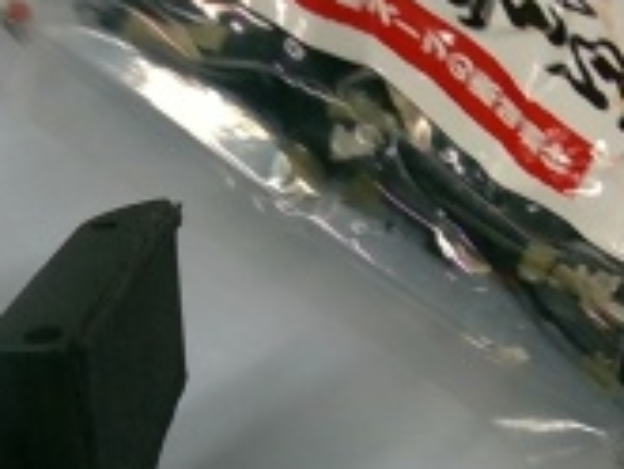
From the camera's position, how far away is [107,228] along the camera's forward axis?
99mm

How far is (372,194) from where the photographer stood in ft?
0.432

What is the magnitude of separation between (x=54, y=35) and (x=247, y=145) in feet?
0.115

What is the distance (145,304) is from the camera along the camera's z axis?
9.0 cm

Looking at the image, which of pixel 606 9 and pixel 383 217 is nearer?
pixel 383 217

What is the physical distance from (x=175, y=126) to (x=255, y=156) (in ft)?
0.045

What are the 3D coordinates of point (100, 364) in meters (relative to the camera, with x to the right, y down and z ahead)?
(-0.019, 0.012, 0.076)

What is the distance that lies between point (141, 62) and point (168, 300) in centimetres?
5.1

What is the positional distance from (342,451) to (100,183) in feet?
0.189

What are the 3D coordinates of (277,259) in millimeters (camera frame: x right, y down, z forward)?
(-5, 4, 134)

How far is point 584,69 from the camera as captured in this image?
0.151m

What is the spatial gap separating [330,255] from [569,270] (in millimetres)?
39

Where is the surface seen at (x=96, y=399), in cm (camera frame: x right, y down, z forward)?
(-2.0, 1.5, 7.5)

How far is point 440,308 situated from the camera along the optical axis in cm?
13.0

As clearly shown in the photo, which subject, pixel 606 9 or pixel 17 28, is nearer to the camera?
pixel 17 28

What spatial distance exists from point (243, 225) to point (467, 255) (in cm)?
3.6

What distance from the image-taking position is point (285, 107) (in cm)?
13.4

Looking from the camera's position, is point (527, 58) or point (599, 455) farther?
point (527, 58)

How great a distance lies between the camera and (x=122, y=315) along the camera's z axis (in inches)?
3.25

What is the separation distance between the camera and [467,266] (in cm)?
13.0

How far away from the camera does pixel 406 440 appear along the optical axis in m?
0.128
